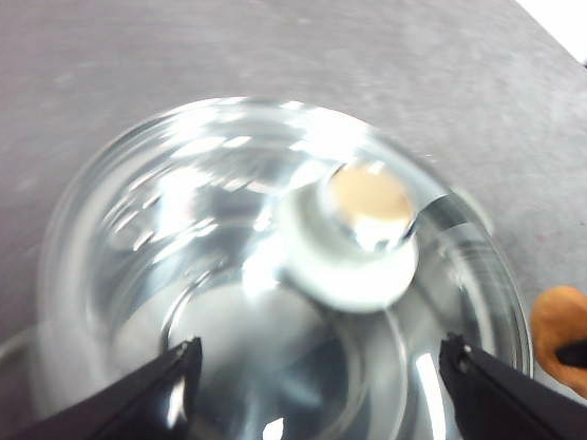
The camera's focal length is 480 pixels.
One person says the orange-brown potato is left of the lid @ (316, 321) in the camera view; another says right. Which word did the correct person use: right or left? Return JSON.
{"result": "right"}
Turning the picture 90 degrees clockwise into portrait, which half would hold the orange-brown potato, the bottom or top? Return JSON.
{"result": "bottom"}
